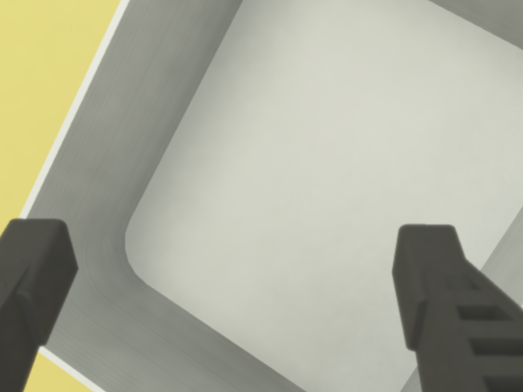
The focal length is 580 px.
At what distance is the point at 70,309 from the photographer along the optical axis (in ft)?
0.756

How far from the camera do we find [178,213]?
10.76 inches

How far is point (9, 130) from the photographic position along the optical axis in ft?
0.981

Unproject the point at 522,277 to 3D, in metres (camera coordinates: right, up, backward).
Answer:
(0.079, -0.025, -0.173)

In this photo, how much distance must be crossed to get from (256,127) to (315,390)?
12.1cm

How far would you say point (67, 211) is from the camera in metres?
0.222

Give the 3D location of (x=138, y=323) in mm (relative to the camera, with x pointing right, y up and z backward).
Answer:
(-51, -53, -247)

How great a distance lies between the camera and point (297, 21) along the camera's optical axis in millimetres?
249

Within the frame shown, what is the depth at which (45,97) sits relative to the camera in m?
0.291

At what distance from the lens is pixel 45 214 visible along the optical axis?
210 mm

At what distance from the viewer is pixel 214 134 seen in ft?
0.869

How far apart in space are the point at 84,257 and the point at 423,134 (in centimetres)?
15.1

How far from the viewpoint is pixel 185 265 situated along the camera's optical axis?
0.275 meters

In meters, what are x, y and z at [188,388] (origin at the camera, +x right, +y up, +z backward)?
(-0.027, -0.073, -0.222)
